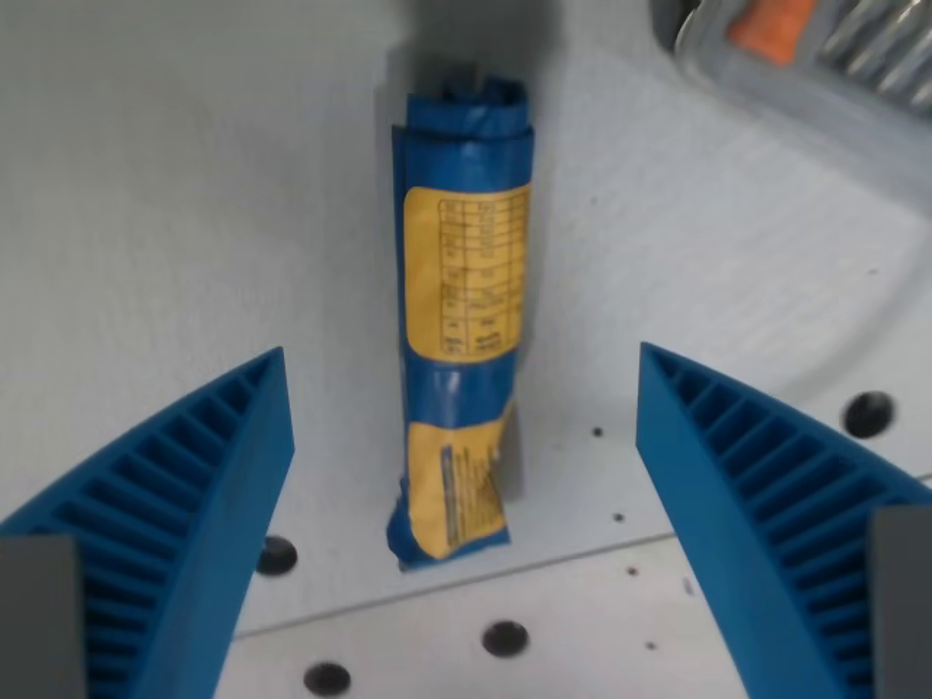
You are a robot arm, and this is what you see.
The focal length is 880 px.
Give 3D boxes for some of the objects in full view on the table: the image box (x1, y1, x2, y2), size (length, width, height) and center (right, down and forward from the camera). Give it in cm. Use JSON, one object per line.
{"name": "blue rolled plastic packet", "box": [387, 79, 533, 566], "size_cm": [14.3, 3.6, 3.5], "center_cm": [-0.3, -0.4, 26.0]}

